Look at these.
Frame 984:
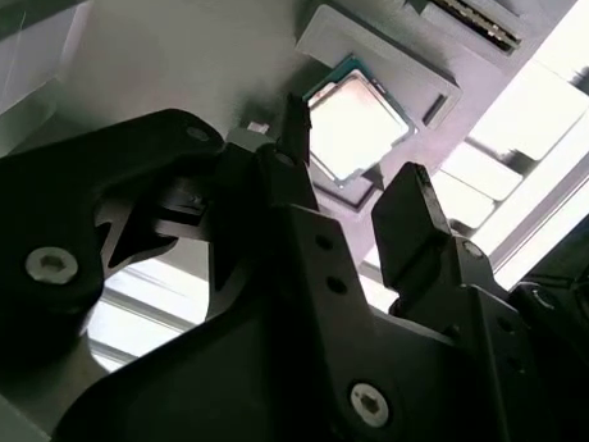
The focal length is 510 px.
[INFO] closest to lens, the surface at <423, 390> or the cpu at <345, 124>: the surface at <423, 390>
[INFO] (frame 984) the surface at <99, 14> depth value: 0.174 meters
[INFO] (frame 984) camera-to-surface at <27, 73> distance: 0.158 meters
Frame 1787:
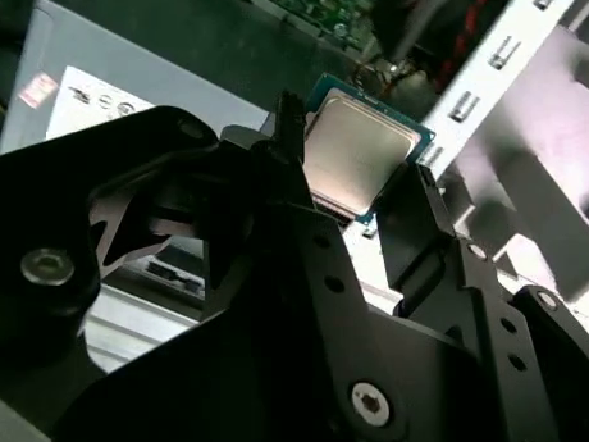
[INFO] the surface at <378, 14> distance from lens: 0.244 meters
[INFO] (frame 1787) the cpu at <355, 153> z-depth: 0.147 meters
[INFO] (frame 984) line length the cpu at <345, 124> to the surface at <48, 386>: 0.134 meters
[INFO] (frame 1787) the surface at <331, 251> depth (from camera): 0.087 meters
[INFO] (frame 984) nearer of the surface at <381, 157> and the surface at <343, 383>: the surface at <343, 383>
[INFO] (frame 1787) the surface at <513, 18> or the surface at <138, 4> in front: the surface at <513, 18>
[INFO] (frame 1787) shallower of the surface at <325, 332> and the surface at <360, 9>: the surface at <325, 332>
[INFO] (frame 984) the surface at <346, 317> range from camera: 0.077 meters
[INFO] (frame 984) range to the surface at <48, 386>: 0.065 meters
